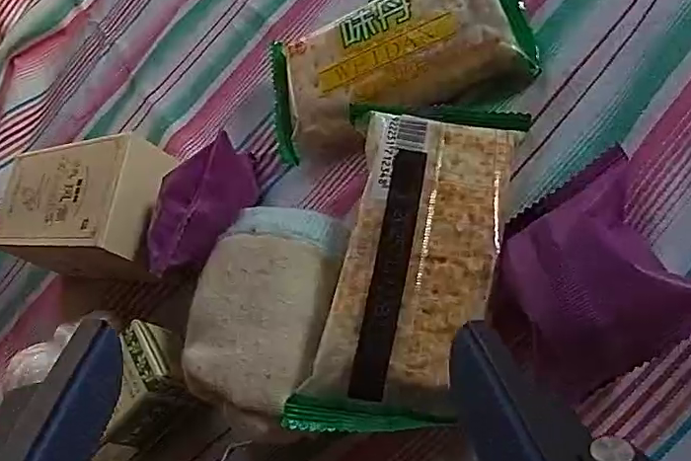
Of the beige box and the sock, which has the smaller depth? Between the beige box and the sock, the one more in the foreground is the sock.
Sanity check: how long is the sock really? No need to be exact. Based on the photo, the length of the sock is estimated at 7cm.
